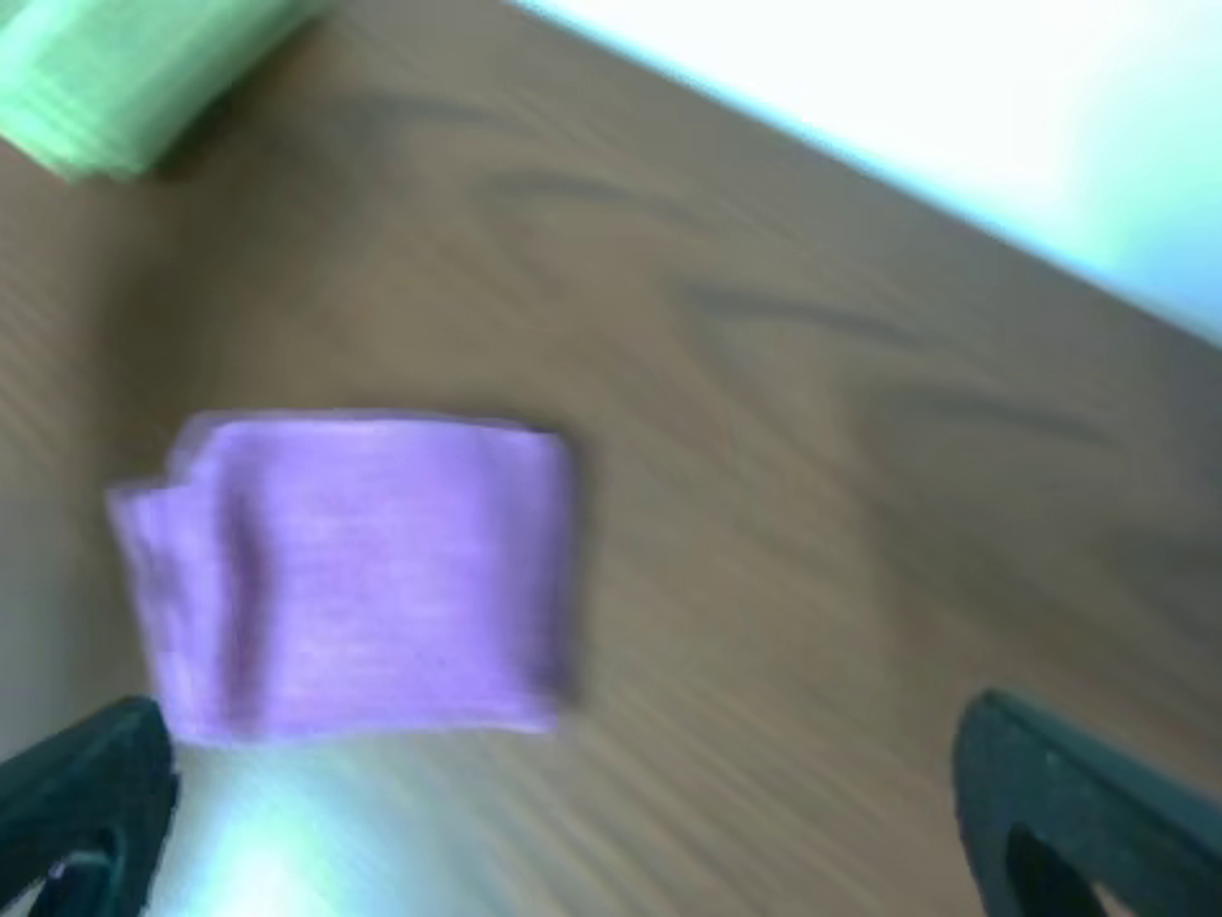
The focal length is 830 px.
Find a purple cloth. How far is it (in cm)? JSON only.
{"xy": [344, 543], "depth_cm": 31.1}
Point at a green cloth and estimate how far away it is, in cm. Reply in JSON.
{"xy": [85, 75], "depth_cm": 40.0}
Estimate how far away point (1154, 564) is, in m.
0.324
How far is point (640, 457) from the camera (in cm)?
35.5
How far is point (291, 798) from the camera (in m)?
0.321
